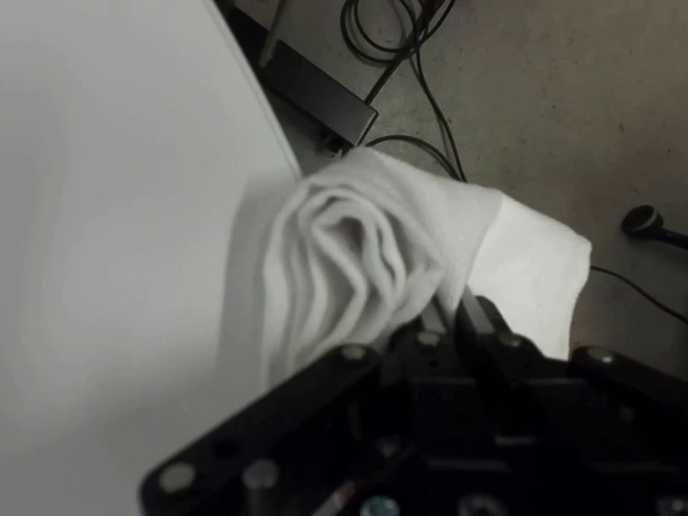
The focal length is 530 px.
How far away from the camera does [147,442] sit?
5.42 inches

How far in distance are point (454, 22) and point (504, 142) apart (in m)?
0.238

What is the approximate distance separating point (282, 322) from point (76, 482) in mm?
66

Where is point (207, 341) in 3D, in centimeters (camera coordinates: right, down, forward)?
(-3.6, 2.2, 14.0)

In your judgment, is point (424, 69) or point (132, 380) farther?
point (424, 69)

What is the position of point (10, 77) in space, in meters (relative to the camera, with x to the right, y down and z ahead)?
(-0.077, -0.042, 0.122)

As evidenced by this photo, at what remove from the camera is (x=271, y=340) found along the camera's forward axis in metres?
0.148

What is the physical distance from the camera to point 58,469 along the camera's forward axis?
0.133m

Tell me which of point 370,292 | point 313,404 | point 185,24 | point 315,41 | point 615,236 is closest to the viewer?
point 313,404

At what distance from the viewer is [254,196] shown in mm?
139

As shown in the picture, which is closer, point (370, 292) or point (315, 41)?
point (370, 292)

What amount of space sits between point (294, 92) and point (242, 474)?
869 millimetres

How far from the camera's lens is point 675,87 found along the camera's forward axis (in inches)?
42.87

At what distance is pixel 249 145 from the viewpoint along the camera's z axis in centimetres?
13.7

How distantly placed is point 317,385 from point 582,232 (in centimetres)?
109.0

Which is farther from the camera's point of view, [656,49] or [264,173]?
[656,49]

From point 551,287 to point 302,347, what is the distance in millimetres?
83

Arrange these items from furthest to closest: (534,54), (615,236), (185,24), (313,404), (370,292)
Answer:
(615,236), (534,54), (370,292), (185,24), (313,404)

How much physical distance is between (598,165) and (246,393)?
3.569ft

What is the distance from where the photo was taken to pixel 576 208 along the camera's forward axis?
1.066 metres

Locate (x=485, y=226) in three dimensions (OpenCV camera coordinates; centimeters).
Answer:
(4.3, -1.0, 16.0)

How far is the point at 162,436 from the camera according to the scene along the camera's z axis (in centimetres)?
13.9

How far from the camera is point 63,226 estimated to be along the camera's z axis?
12.8cm
